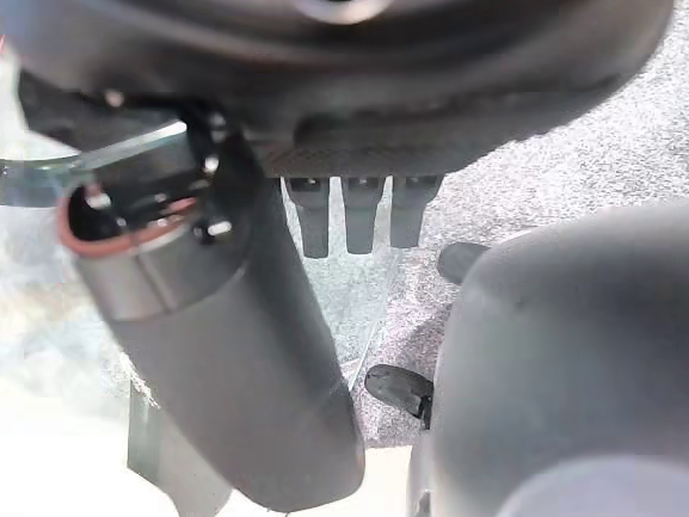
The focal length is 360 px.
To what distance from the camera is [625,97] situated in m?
0.55

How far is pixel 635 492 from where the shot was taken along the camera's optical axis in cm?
11.0

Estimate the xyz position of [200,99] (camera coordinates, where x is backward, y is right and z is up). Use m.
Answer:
(-0.051, -0.020, 0.022)

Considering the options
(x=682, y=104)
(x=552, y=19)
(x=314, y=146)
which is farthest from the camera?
(x=682, y=104)

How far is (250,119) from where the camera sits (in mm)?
55

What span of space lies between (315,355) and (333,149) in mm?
39

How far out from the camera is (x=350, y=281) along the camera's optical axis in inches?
25.31

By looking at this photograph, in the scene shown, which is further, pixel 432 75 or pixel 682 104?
pixel 682 104

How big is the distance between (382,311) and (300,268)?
1.910 ft

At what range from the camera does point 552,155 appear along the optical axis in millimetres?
577

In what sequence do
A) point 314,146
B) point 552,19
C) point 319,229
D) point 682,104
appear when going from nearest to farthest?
point 552,19 → point 314,146 → point 319,229 → point 682,104

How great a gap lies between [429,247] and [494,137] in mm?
564

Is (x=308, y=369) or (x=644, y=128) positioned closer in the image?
(x=308, y=369)

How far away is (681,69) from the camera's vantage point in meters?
0.53

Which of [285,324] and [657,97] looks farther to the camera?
[657,97]

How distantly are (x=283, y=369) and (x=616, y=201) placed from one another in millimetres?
663

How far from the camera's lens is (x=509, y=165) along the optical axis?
22.86 inches

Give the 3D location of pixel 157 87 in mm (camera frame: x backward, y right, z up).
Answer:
(-48, -25, 23)

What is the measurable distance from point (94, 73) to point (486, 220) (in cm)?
60.7

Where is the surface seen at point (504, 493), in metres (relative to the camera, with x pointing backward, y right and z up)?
(-0.129, 0.058, -0.085)

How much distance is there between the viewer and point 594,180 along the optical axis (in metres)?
0.57

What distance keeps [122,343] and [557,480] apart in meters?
0.14

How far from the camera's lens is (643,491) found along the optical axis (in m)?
0.11
